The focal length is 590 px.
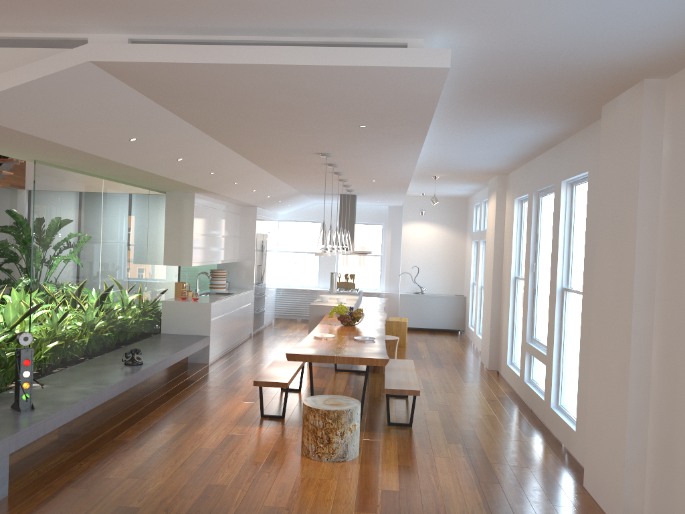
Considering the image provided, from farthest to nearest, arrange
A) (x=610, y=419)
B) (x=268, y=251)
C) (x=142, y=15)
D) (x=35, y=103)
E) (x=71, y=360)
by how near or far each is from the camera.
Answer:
1. (x=268, y=251)
2. (x=71, y=360)
3. (x=610, y=419)
4. (x=35, y=103)
5. (x=142, y=15)

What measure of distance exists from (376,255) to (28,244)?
7170 mm

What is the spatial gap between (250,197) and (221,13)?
252 inches

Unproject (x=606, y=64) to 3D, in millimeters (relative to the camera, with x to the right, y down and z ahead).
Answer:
(1455, -1060, 3271)

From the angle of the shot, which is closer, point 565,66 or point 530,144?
point 565,66

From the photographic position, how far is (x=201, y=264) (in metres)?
8.38

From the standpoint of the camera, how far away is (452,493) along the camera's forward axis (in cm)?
402

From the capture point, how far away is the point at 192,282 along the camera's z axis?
9186 millimetres

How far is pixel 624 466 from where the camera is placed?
3.55 meters

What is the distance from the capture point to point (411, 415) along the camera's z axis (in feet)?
18.0

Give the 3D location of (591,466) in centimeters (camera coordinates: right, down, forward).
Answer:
(172, 145, 411)

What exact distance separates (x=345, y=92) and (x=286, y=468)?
2.71 m

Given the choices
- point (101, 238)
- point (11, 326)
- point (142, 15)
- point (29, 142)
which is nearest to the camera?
point (142, 15)

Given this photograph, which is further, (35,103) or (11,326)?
(11,326)

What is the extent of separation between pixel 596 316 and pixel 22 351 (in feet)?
13.3

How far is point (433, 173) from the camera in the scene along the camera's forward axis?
825 centimetres

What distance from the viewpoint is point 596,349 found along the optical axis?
13.5ft

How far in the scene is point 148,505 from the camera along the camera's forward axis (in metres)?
3.66

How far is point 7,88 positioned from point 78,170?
2811mm

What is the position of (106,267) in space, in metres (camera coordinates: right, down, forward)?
(-2.53, 0.11, 6.36)

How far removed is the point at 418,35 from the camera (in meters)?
2.94

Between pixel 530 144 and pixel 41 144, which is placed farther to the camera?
pixel 530 144

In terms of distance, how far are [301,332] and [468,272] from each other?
3.45 metres
